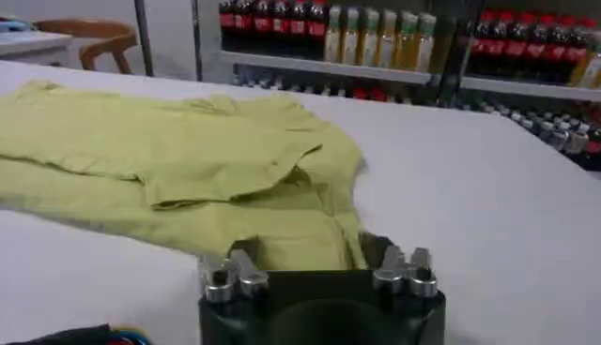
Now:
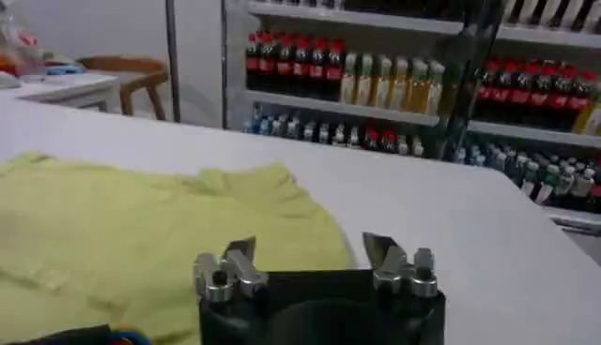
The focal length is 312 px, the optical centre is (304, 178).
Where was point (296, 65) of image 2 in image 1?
[275, 20]
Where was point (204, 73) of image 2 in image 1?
[177, 39]
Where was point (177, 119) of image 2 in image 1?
hidden
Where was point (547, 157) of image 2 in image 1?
[541, 114]
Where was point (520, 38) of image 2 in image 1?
out of view
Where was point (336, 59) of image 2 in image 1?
[319, 13]
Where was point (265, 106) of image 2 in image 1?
[244, 69]
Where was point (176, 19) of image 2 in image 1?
out of view
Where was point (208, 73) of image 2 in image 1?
[181, 38]
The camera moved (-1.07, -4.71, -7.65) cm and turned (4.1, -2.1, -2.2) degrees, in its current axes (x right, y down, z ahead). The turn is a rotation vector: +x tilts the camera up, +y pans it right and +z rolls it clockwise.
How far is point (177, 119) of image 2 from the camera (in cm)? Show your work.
Same point in image 1: hidden, so can't triangulate
Depth ≈ 214.2 cm
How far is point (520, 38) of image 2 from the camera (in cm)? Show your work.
Same point in image 1: out of view, so can't triangulate
Depth ≈ 114.8 cm
